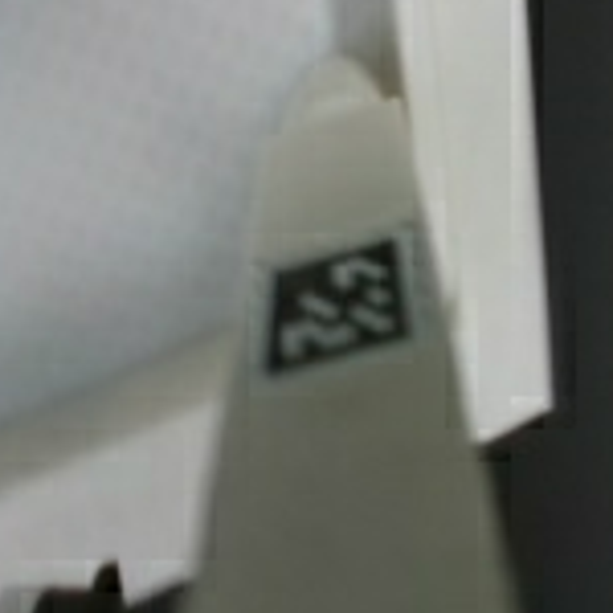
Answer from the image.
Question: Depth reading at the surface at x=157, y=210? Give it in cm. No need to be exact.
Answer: about 18 centimeters

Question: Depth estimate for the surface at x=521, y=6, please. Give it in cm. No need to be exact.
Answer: about 14 centimeters

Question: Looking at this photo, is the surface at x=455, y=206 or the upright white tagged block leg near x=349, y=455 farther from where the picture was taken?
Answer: the surface at x=455, y=206

